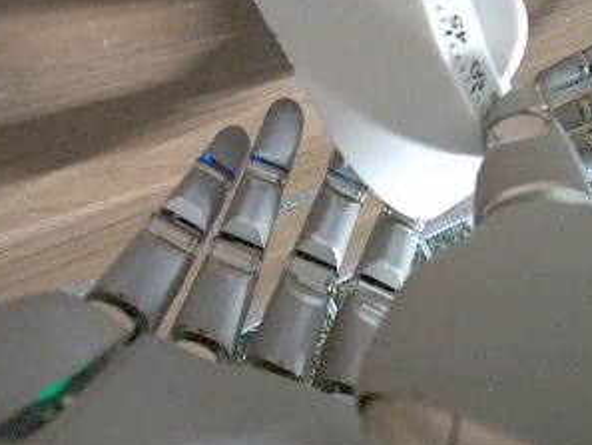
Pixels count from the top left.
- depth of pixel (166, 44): 16.3 cm
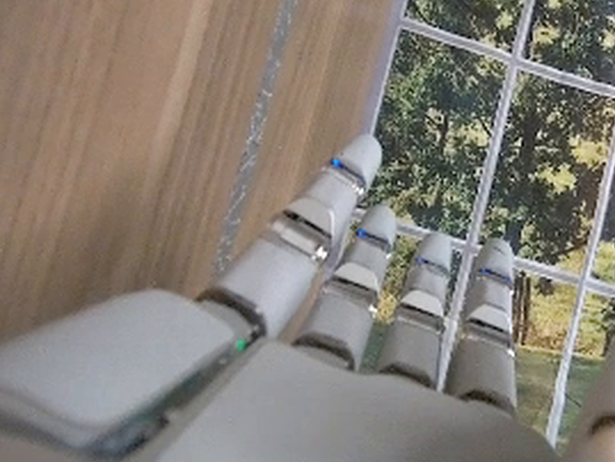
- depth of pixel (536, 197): 50.9 cm
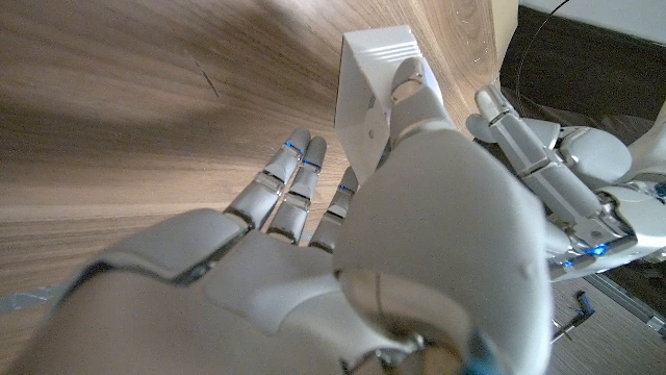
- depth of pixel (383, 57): 12.3 cm
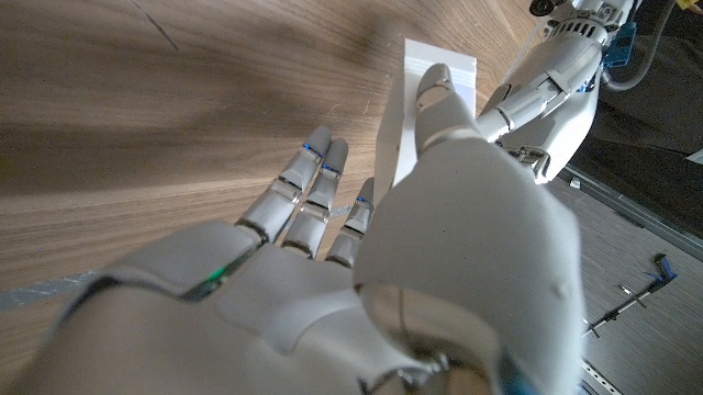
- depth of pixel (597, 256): 169.7 cm
